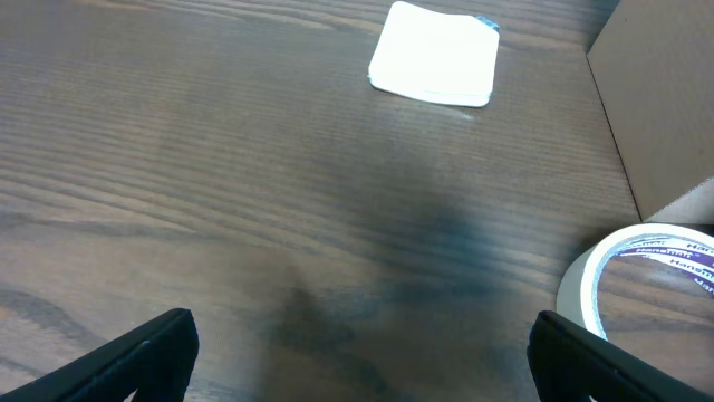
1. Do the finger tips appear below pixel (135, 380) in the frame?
nope
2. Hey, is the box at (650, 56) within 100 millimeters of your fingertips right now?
nope
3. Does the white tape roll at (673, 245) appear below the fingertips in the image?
nope
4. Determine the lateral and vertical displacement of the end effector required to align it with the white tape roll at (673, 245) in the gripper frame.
right: 149 millimeters, down: 21 millimeters
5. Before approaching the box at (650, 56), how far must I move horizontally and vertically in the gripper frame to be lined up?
right: 157 millimeters, up: 58 millimeters
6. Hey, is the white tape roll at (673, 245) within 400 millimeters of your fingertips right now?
yep
